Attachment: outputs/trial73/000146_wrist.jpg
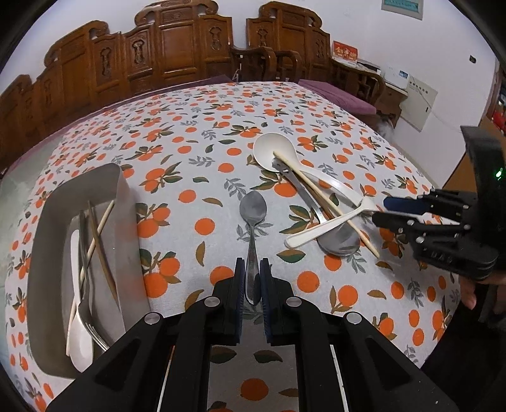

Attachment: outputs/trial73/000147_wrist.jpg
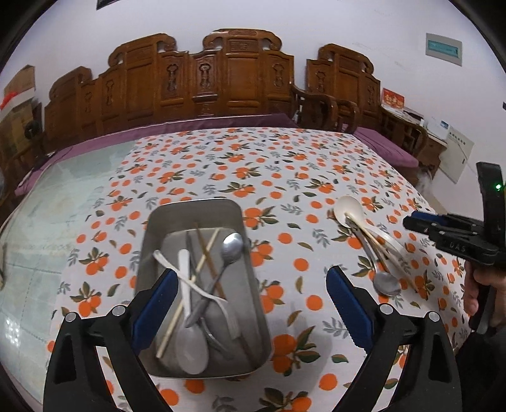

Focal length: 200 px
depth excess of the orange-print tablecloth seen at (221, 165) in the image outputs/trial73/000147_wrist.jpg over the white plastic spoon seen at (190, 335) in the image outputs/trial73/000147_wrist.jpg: 27.6 centimetres
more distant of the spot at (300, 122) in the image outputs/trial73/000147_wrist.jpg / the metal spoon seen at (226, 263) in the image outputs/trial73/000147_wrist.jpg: the spot at (300, 122) in the image outputs/trial73/000147_wrist.jpg
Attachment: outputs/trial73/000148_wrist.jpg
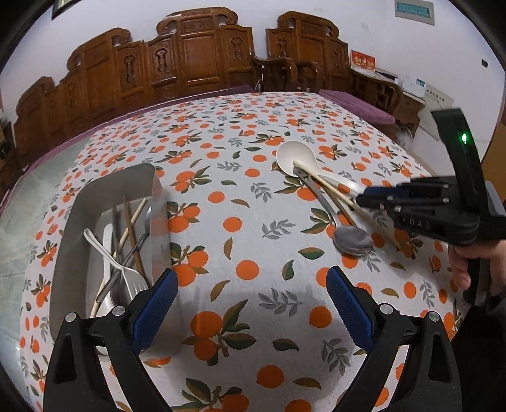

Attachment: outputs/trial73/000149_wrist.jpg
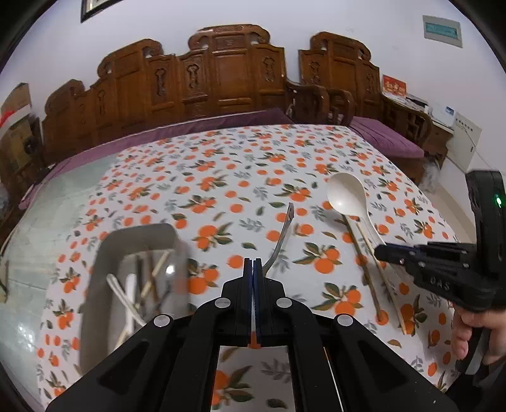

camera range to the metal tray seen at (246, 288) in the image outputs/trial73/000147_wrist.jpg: 22.1 centimetres
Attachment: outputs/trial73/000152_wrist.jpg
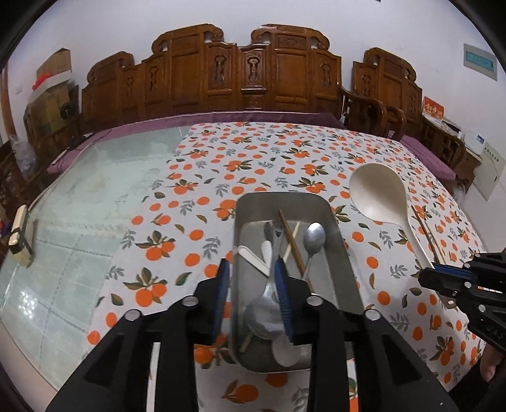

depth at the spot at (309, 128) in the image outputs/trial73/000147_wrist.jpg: 92.5 centimetres
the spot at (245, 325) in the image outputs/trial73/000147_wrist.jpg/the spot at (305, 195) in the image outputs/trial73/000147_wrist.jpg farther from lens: the spot at (305, 195) in the image outputs/trial73/000147_wrist.jpg
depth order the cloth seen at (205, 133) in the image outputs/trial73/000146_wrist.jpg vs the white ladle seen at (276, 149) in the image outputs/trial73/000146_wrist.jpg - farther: the cloth
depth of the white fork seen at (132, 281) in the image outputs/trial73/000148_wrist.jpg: 14.2 centimetres
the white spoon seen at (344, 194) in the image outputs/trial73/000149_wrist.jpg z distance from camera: 23.5 centimetres
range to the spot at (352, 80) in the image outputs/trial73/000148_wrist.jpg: 111.4 centimetres
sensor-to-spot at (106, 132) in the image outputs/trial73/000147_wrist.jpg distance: 101.1 centimetres
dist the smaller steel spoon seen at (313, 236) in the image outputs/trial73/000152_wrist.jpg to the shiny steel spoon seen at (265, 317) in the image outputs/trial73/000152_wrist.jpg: 13.1 centimetres
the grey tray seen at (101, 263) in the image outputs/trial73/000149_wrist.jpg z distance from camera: 19.7 centimetres
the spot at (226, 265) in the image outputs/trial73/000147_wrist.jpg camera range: 24.0 centimetres
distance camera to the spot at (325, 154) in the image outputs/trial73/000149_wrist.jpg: 45.6 centimetres
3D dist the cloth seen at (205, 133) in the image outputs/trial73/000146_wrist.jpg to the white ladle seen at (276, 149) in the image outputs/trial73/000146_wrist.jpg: 13.7 centimetres
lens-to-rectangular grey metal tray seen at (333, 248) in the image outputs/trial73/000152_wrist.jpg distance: 22.2 centimetres
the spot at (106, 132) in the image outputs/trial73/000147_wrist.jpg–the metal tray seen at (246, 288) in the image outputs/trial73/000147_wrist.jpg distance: 147.1 centimetres
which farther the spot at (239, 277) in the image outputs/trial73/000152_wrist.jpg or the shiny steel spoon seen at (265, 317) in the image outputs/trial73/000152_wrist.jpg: the spot at (239, 277) in the image outputs/trial73/000152_wrist.jpg
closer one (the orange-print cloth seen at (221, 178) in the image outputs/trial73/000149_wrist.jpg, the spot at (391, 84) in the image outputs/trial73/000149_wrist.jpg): the orange-print cloth seen at (221, 178) in the image outputs/trial73/000149_wrist.jpg
